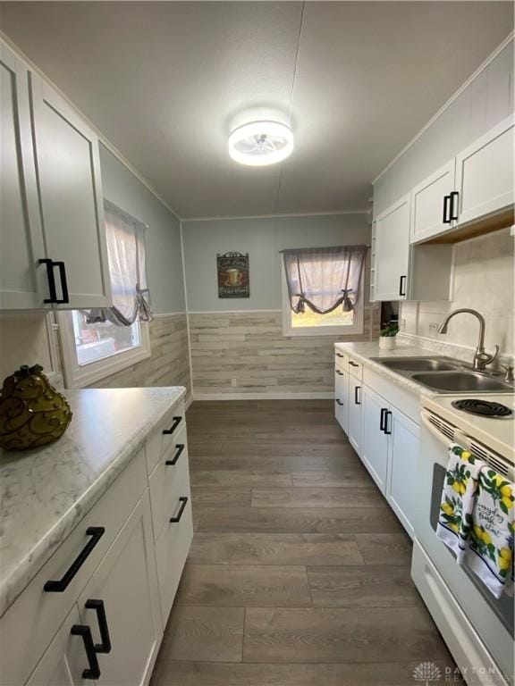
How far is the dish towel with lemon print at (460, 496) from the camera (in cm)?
92.9
